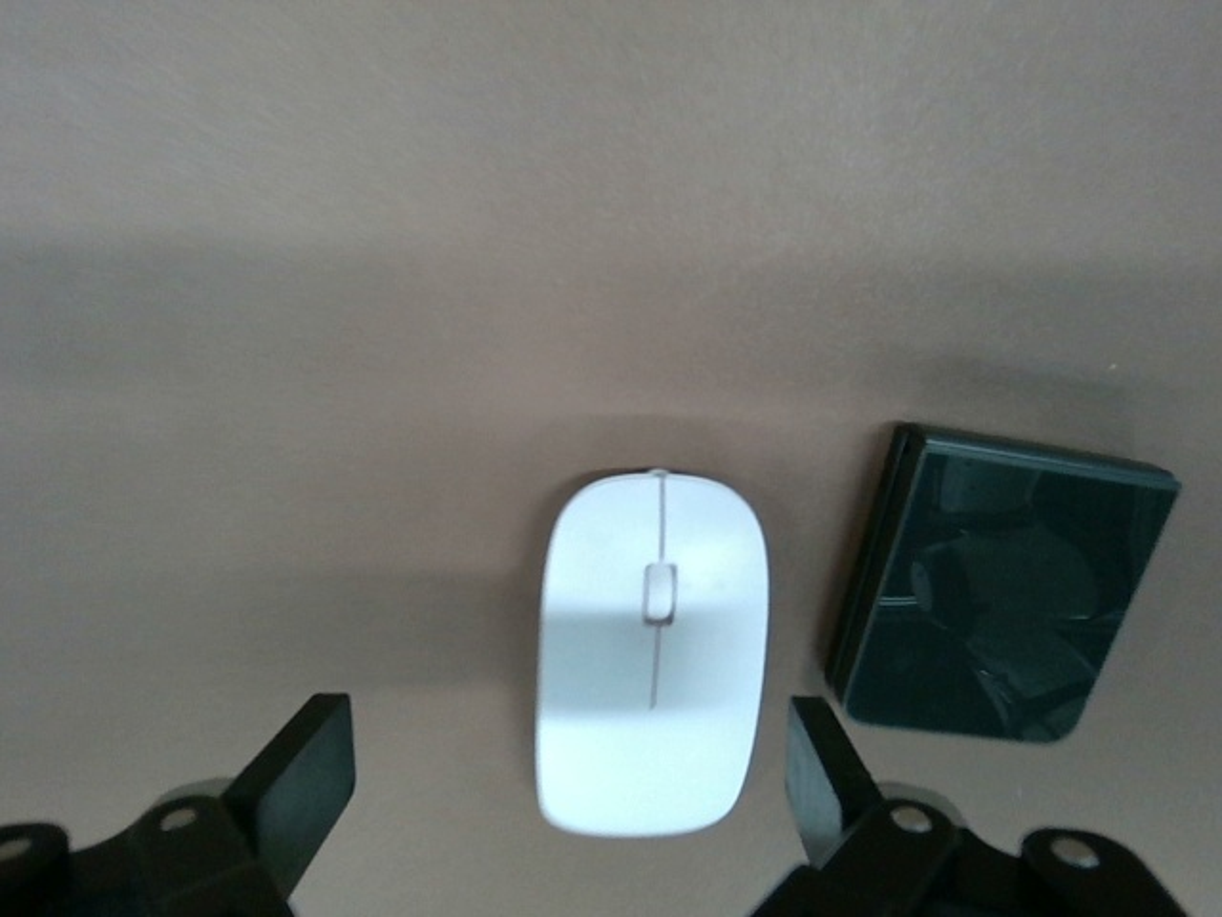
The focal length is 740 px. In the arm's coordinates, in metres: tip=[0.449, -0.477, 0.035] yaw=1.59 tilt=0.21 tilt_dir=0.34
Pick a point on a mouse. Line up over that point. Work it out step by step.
Mouse: pixel (655, 568)
Where the gripper would land: (569, 689)
Offset right in the image ≈ 0.022 m
Offset up in the image ≈ 0.032 m
Image right, in the arm's axes = (cos(yaw), sin(yaw)) = (cos(1.59), sin(1.59)) = (-0.019, 1.000)
Image up, in the arm's axes = (-sin(yaw), cos(yaw)) = (-1.000, -0.019)
Move = offset right × image right + offset up × image up = 0.022 × (-0.019, 1.000) + 0.032 × (-1.000, -0.019) = (-0.032, 0.021) m
Target = tip + move = (0.449, -0.477) + (-0.032, 0.021) = (0.417, -0.456) m
Distance to move = √((-0.032)² + 0.021²) = 0.038 m
Lined up before moving (within 0.02 m)? 0.038 ≥ 0.02, so no
